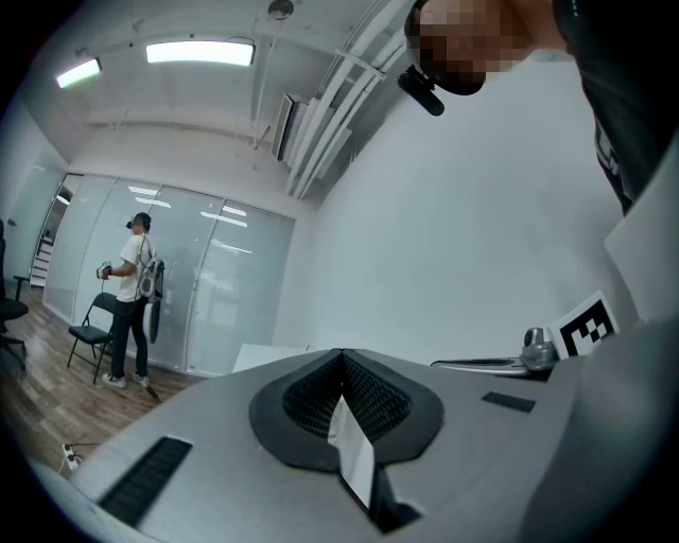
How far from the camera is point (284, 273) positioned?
84.26 inches

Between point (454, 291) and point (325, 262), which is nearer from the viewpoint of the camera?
point (454, 291)

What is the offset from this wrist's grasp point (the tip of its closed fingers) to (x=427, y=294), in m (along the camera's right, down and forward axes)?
(0.325, 0.036, 0.460)

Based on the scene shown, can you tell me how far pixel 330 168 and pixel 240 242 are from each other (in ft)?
5.89

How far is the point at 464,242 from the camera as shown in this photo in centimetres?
47.0

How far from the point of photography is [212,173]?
1799mm

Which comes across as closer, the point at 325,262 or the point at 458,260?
the point at 458,260

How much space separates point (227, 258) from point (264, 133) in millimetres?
1880

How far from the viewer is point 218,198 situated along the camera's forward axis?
1.83 meters

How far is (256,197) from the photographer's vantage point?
2.09m

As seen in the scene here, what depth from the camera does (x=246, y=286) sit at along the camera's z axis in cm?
190.0

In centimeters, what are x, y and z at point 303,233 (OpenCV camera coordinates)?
(-55.1, -56.8, 236.3)

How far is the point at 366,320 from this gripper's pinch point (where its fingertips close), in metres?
0.79

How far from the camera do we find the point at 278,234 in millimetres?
2195

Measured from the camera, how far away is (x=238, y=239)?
75.64 inches

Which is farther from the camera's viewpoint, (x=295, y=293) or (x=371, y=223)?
(x=295, y=293)

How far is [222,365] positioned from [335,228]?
2171 millimetres

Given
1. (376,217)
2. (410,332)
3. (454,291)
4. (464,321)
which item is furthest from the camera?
(376,217)

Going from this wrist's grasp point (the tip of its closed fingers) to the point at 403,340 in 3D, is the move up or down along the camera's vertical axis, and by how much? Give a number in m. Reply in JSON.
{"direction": "down", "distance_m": 0.237}

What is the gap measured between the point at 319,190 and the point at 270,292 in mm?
1893

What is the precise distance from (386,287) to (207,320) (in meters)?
2.11

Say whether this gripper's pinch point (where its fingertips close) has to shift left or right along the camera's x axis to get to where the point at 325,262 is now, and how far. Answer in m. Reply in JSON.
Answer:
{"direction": "left", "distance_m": 0.164}

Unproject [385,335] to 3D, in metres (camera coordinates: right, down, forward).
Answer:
(0.213, 0.304, 0.707)

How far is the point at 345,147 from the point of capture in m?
1.92

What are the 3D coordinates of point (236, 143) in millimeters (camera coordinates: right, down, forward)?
(-1767, -2168, 2001)

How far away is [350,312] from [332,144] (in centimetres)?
168.7

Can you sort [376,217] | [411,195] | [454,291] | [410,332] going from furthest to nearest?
[376,217] > [411,195] > [410,332] > [454,291]
